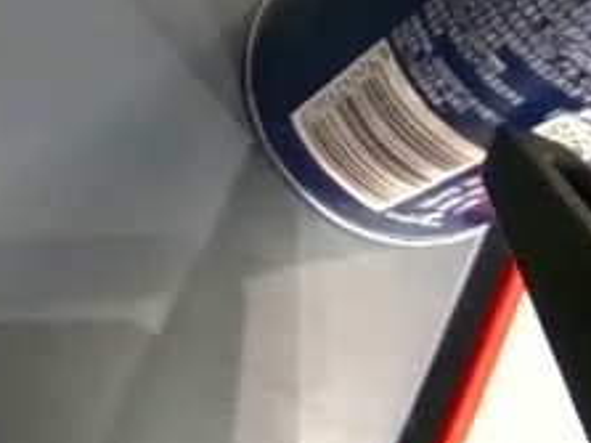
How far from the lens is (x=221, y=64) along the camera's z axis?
0.573 feet

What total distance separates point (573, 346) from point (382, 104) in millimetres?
48

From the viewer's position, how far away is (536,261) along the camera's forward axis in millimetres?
125

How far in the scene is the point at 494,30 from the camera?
0.12 metres

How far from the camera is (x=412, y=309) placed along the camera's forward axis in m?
0.18

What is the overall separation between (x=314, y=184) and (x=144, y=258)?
0.04 metres

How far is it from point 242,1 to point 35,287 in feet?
0.24

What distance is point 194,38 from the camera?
174 mm

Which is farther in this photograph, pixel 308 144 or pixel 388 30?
pixel 308 144

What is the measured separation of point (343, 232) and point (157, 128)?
0.135ft

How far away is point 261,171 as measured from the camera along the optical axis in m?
0.17

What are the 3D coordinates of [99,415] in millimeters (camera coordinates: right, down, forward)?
(-34, 34, 147)

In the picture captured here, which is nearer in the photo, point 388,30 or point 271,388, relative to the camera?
point 388,30

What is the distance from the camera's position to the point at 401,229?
0.17 meters

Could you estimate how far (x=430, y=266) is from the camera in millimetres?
181

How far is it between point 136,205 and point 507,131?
0.07m

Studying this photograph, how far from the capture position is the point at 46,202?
0.503 feet

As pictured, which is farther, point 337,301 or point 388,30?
point 337,301

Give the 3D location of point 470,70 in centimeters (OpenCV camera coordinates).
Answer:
(2.3, -2.1, 12.9)

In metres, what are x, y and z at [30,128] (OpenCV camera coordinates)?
(-0.049, -0.017, 0.156)

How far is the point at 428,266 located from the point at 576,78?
0.07 metres
